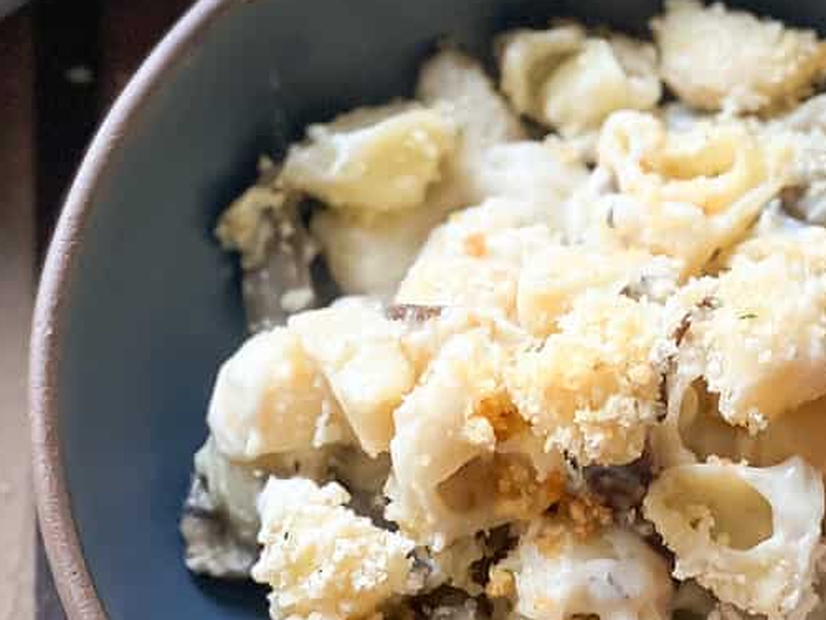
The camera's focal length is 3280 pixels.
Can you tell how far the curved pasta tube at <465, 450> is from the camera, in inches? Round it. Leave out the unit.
20
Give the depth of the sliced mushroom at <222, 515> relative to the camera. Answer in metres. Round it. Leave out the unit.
0.56
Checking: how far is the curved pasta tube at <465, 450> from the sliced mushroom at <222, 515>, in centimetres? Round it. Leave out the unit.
6
